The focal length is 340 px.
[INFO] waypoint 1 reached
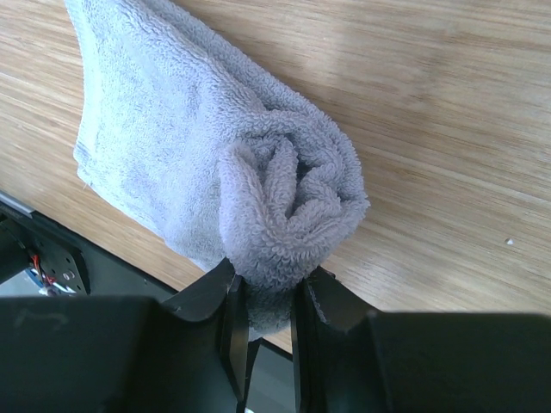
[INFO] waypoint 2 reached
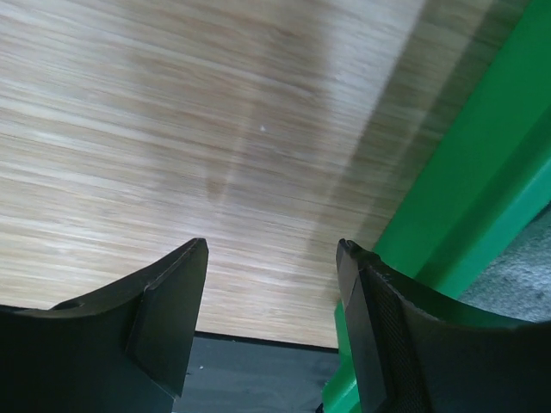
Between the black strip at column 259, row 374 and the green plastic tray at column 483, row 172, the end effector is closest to the green plastic tray.
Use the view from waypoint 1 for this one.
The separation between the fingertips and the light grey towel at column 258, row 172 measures 1.5 inches.
